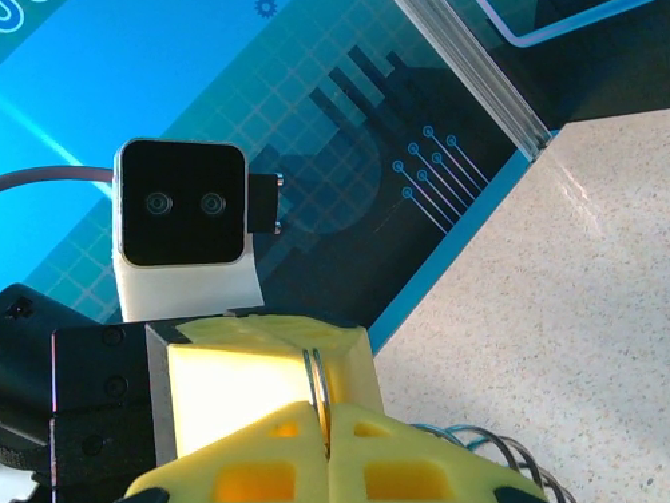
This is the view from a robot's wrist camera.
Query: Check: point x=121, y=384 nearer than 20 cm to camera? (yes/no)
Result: Yes.
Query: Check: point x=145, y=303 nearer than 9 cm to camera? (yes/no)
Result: No.
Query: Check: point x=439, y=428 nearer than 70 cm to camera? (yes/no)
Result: Yes.
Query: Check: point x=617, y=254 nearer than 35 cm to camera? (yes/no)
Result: No.
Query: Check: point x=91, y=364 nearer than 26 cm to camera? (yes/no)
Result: Yes.
